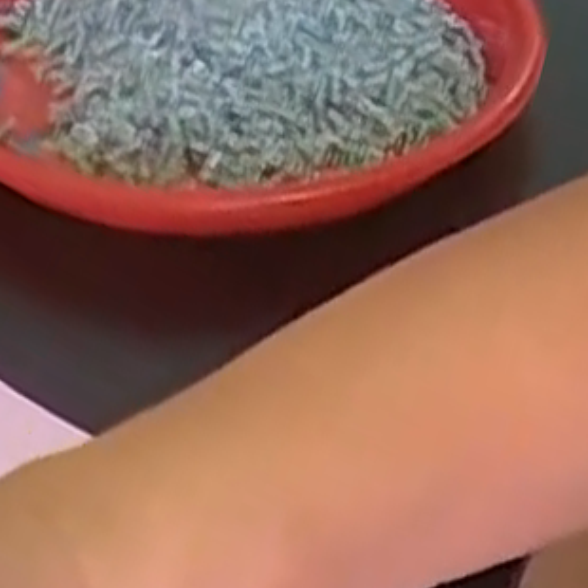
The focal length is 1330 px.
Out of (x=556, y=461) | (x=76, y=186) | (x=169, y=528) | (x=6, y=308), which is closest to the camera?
(x=169, y=528)

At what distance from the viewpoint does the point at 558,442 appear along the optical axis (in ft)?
0.941

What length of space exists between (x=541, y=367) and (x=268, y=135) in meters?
0.202

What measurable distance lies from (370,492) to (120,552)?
52mm

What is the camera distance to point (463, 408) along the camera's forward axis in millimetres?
281

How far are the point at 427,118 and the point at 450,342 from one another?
0.203m

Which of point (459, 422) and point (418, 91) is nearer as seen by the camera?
point (459, 422)

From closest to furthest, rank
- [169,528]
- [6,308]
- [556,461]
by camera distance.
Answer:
[169,528]
[556,461]
[6,308]

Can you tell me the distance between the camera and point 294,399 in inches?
11.10

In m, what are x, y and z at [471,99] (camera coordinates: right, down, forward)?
(0.066, -0.073, 0.493)

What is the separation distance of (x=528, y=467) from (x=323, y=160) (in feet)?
0.662

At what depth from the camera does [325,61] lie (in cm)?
49.1

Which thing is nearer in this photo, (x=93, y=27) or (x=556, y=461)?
(x=556, y=461)

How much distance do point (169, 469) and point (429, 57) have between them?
27.3 cm

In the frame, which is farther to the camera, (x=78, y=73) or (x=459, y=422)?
(x=78, y=73)

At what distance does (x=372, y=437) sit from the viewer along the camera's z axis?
0.274 meters

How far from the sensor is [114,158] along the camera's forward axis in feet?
1.507

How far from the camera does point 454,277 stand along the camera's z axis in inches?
12.23

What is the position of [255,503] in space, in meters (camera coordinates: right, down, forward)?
(-0.007, 0.040, 0.261)

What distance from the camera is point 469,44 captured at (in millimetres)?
528

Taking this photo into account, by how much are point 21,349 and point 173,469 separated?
0.773 ft

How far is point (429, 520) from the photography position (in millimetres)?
284

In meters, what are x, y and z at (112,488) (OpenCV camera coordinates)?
(-0.035, 0.037, 0.262)
